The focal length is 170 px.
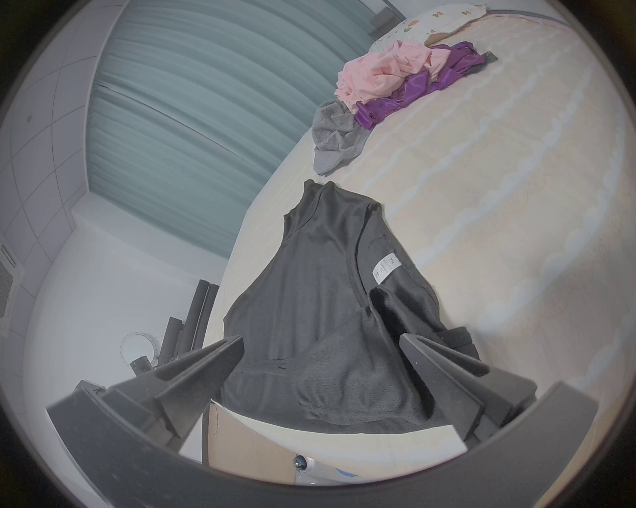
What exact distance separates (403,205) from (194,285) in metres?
2.770

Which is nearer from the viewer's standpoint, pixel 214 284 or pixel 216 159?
pixel 216 159

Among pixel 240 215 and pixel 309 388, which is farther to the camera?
pixel 240 215

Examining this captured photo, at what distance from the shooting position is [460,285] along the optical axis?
10.8cm

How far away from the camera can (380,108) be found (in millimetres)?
284

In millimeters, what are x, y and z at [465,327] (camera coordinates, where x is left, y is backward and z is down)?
(-102, -90, 51)

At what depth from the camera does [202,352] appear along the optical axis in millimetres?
63

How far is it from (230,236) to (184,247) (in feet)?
2.715

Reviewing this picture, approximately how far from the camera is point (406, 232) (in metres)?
0.167

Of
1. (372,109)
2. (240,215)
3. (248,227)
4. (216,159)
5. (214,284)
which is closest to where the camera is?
(372,109)

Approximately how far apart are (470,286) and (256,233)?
0.732 metres

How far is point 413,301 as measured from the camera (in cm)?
12.9

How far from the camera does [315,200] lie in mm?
335

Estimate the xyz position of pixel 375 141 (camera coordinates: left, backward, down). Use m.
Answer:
(-0.110, -0.286, -0.219)

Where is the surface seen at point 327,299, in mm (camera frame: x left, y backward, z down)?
(-11, -212, 57)

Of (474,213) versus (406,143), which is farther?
(406,143)

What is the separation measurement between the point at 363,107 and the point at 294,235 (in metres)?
0.309

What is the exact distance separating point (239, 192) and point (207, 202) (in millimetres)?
469

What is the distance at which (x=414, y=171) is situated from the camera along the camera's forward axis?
0.610 ft

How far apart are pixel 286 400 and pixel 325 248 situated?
22.0 cm

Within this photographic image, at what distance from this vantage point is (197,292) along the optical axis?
2.051m

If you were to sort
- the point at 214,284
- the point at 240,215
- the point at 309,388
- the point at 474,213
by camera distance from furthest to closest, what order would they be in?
the point at 214,284 → the point at 240,215 → the point at 309,388 → the point at 474,213

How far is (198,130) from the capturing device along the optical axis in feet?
3.761
